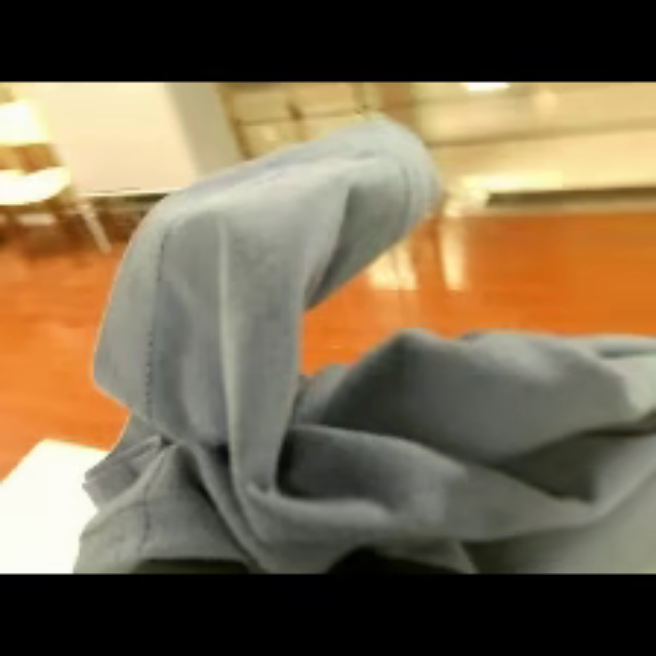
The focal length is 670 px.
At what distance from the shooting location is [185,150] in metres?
2.237

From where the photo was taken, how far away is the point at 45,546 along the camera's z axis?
876 mm

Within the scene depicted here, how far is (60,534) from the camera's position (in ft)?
2.907

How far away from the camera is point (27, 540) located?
0.893 metres
